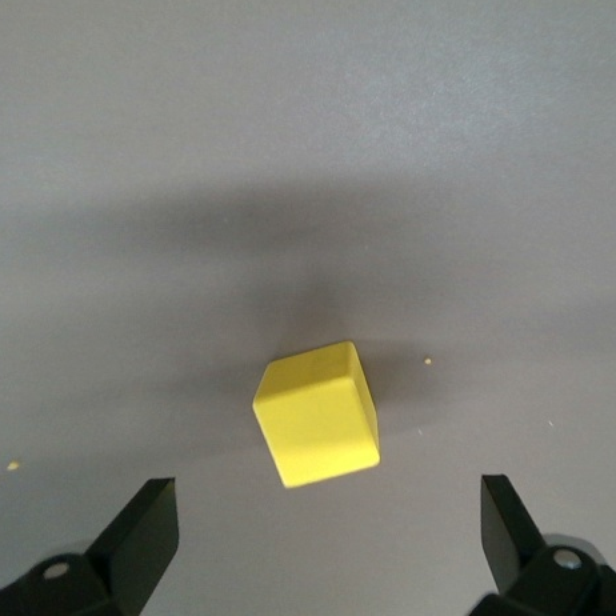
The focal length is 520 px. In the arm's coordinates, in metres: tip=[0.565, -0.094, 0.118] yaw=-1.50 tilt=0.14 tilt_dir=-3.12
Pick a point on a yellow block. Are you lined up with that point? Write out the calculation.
Yellow block: at (314, 408)
Where the gripper would land: (338, 388)
Gap right in the picture ≈ -0.012 m
Gap up in the picture ≈ -0.010 m
Picture right, in the arm's axes = (cos(yaw), sin(yaw)) = (cos(-1.50), sin(-1.50)) = (0.071, -0.997)
Picture up, in the arm's axes = (-sin(yaw), cos(yaw)) = (0.997, 0.071)
Move = gap right × picture right + gap up × picture up = -0.012 × (0.071, -0.997) + (-0.010) × (0.997, 0.071) = (-0.011, 0.011) m
New position = tip + move = (0.565, -0.094) + (-0.011, 0.011) = (0.554, -0.083) m
Distance to move = √((-0.011)² + 0.011²) = 0.016 m
Lined up (within 0.02 m)? 0.016 < 0.02, so yes
